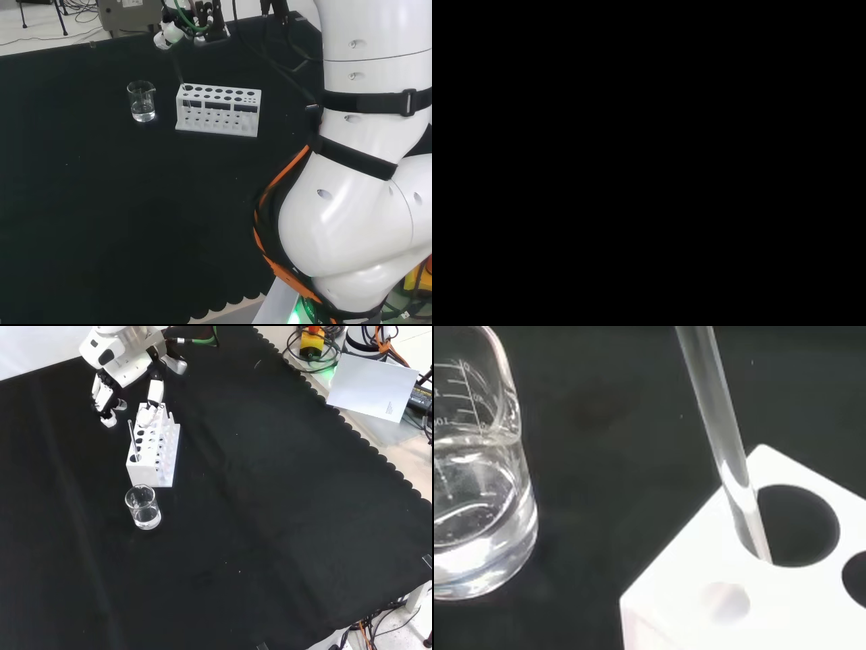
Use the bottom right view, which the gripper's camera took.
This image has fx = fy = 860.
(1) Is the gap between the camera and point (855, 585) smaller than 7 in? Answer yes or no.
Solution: no
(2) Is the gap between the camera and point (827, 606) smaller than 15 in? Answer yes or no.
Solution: yes
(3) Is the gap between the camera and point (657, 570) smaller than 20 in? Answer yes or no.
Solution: yes
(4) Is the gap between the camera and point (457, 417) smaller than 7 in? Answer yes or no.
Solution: no
